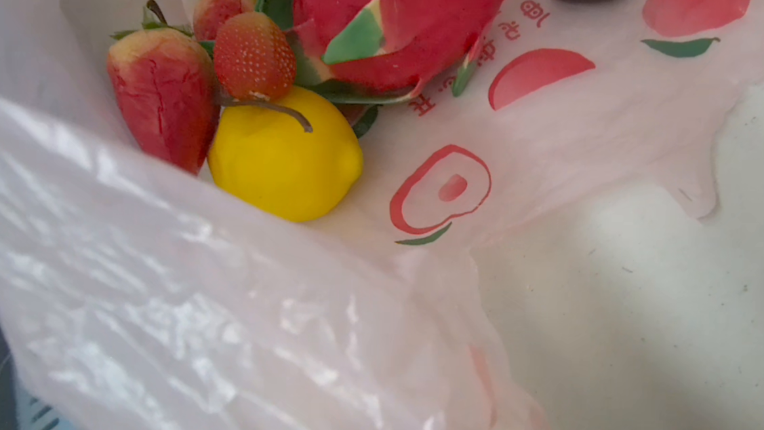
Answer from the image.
After turning the picture upside down, would the lemon near (282, 168) end up nearer the top edge than the strawberry near (250, 49)? yes
Calling sorted(objects, key=lambda o: o.y) on pixel coordinates with y pointing down, which is last, the lemon near (282, 168) or the strawberry near (250, 49)? the lemon
